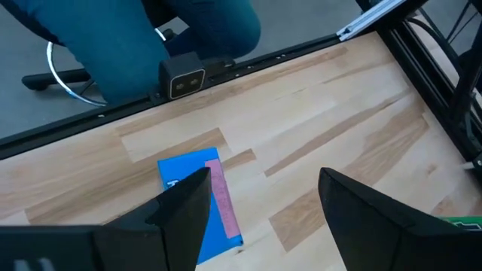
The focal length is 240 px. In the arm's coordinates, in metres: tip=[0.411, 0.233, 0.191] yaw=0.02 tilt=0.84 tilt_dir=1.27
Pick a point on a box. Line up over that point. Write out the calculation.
Box: pixel (214, 232)
Spot straight below the gripper: (225, 202)
Gap right in the image ≈ -0.006 m
Gap up in the image ≈ -0.020 m
Image right, in the arm's axes = (cos(yaw), sin(yaw)) = (cos(0.02), sin(0.02)) = (1.000, 0.020)
Image up, in the arm's axes = (-sin(yaw), cos(yaw)) = (-0.020, 1.000)
Move = gap right × image right + gap up × image up = -0.006 × (1.000, 0.020) + (-0.020) × (-0.020, 1.000) = (-0.006, -0.020) m
Target = tip + move = (0.411, 0.233) + (-0.006, -0.020) = (0.405, 0.213) m
Length of the move = √((-0.006)² + (-0.020)²) = 0.021 m
Already lined up (within 0.02 m)? 0.021 ≥ 0.02, so no
